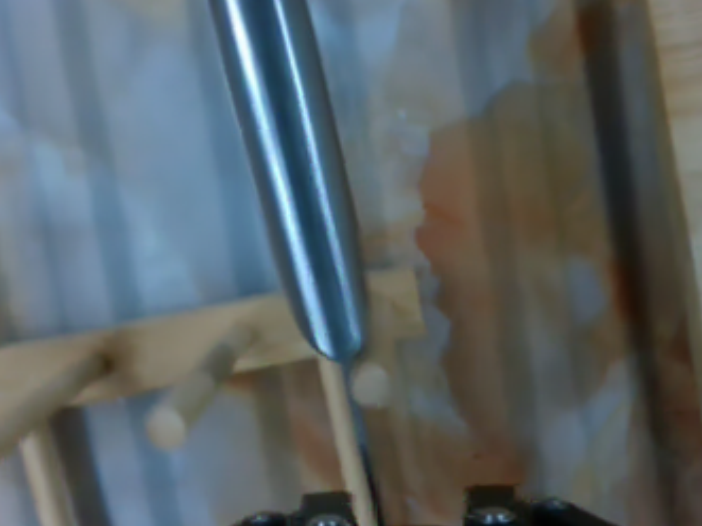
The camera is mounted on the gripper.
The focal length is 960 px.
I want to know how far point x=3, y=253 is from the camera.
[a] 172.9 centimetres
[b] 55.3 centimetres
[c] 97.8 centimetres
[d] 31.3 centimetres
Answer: d
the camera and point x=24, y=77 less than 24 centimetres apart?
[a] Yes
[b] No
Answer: b
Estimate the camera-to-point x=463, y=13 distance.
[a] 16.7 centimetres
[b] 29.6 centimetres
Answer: b
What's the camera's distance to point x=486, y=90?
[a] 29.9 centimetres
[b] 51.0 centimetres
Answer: a
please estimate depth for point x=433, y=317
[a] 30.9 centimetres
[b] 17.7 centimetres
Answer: a
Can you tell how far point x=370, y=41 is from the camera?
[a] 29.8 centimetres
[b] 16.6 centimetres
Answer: a
